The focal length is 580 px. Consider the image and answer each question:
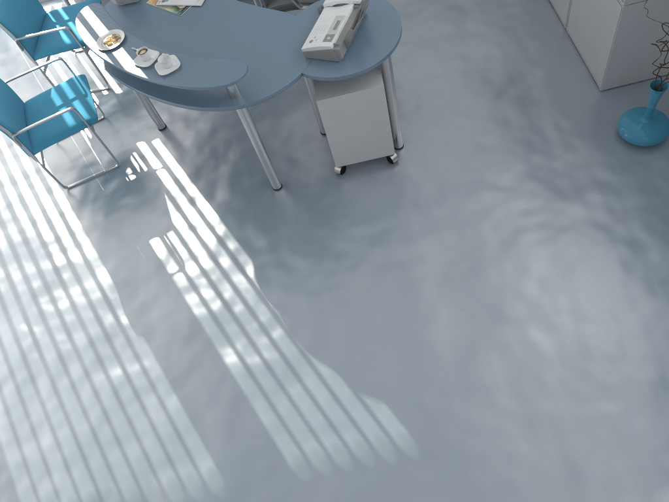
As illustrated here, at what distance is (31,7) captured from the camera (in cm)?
409

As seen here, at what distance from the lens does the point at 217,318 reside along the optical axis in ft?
10.2

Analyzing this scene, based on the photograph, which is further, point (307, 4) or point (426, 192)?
point (307, 4)

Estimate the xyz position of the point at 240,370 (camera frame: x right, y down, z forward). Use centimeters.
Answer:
(-47, 60, 292)

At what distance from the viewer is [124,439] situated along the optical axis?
2.86 metres

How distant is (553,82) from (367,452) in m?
2.41

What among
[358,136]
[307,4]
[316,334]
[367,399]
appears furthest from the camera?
[307,4]

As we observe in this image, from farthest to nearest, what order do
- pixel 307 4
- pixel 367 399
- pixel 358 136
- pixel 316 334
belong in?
pixel 307 4 > pixel 358 136 > pixel 316 334 > pixel 367 399

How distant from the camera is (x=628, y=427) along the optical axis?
2449 mm

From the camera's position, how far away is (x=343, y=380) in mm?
2794

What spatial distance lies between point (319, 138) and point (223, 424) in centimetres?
180

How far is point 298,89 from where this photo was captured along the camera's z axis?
3877 millimetres

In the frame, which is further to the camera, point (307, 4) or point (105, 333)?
point (307, 4)

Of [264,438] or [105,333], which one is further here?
[105,333]

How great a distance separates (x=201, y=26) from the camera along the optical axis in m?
3.18

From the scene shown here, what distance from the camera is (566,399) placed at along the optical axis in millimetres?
2553

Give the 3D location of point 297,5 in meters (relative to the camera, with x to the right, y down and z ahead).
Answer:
(-0.23, -1.53, 3.61)

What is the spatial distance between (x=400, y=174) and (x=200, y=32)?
135cm

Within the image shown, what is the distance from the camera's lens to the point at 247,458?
269 cm

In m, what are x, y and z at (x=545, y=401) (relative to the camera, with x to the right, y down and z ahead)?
(0.94, 0.66, 2.57)

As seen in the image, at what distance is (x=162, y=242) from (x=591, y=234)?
93.7 inches

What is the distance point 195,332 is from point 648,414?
2.18 m

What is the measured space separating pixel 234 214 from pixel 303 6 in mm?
1385
